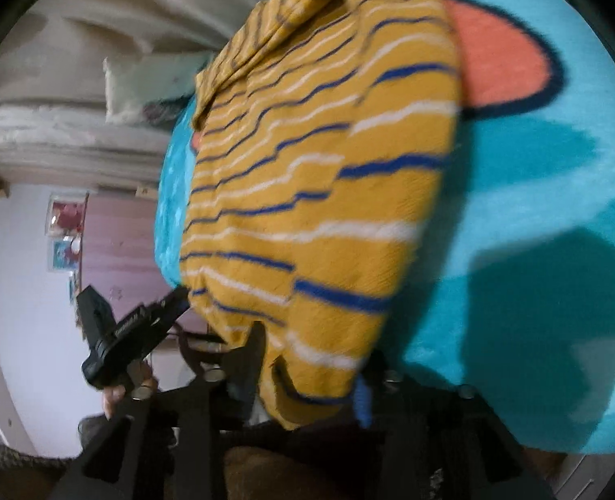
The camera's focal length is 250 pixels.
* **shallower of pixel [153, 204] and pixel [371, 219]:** pixel [371, 219]
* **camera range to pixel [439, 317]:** 87mm
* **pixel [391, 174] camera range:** 83mm
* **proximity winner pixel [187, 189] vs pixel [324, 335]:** pixel [324, 335]
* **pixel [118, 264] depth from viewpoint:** 1545mm
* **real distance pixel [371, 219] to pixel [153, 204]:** 2125mm
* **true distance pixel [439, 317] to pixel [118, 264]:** 2121mm
